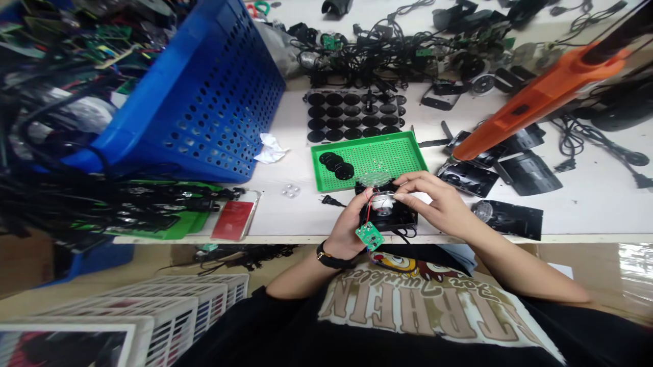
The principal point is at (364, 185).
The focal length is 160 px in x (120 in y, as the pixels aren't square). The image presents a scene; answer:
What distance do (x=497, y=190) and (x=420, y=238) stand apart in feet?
0.747

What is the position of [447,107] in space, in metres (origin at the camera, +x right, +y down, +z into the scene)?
(0.214, -0.268, 0.425)

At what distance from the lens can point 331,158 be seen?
400 mm

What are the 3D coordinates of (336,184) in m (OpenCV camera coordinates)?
(-0.065, -0.003, 0.383)

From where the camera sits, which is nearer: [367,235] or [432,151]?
[367,235]

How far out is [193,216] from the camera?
0.330 m

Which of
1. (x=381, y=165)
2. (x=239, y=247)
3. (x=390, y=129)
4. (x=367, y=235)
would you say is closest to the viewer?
(x=367, y=235)

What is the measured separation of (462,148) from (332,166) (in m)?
0.269

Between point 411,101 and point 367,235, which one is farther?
point 411,101

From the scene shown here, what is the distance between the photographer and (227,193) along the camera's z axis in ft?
1.111

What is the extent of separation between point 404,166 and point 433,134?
13.5cm

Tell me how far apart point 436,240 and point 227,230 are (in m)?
0.499

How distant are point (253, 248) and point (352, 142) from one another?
66.3cm

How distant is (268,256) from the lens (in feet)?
2.699

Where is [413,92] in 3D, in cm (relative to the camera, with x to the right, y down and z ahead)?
(13.9, -34.5, 46.1)

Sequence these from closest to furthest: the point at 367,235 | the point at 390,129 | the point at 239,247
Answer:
1. the point at 367,235
2. the point at 390,129
3. the point at 239,247

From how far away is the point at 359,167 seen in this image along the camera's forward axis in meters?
0.388

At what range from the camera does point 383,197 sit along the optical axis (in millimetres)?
250

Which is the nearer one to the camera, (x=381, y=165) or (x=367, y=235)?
(x=367, y=235)

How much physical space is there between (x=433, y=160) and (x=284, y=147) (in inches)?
14.78

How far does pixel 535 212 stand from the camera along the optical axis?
30.5cm

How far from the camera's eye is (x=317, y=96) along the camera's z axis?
456mm

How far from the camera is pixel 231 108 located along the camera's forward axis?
30.7cm
